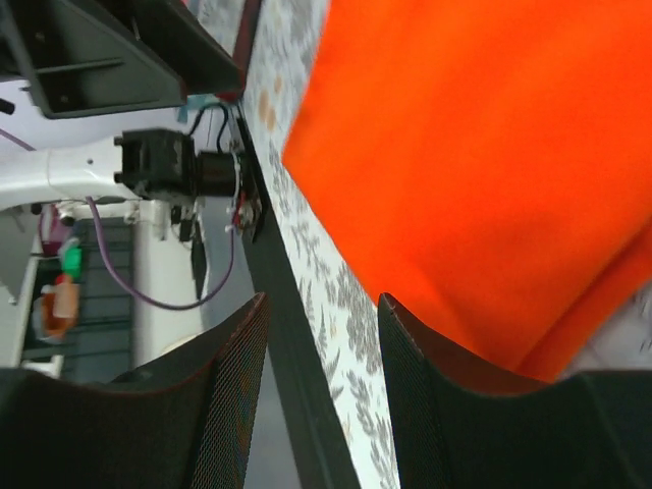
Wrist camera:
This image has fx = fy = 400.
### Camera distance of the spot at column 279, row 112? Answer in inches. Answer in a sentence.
The camera sees the spot at column 279, row 112 at a depth of 16.6in.

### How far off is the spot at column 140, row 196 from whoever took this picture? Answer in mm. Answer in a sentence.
From the viewpoint of this photo, the spot at column 140, row 196 is 480mm away.

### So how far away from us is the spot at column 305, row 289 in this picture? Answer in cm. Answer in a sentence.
The estimated depth of the spot at column 305, row 289 from the camera is 36.4cm.

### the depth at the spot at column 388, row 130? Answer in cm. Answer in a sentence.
From where the picture was taken, the spot at column 388, row 130 is about 21.0cm away.

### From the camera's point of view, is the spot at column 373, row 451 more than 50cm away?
No

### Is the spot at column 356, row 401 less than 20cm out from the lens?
No

